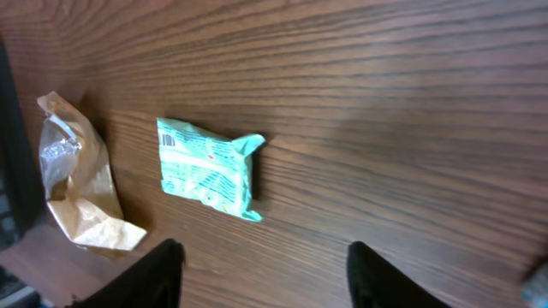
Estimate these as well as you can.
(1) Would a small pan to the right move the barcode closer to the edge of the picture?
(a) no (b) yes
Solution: (b)
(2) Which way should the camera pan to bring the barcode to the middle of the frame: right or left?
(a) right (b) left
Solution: (b)
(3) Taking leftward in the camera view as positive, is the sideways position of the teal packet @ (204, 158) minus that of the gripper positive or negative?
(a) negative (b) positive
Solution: (b)
